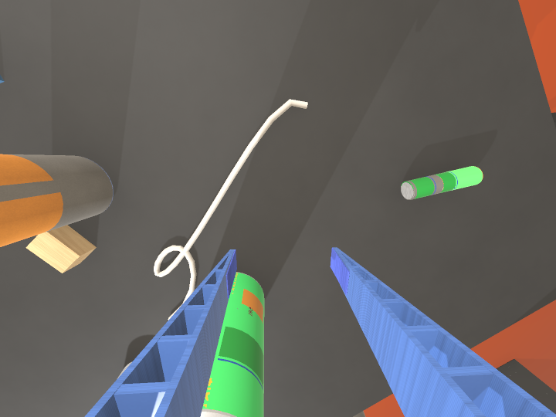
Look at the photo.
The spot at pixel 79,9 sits 143 millimeters from the camera.
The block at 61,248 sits 168 millimeters from the camera.
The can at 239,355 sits 120 millimeters from the camera.
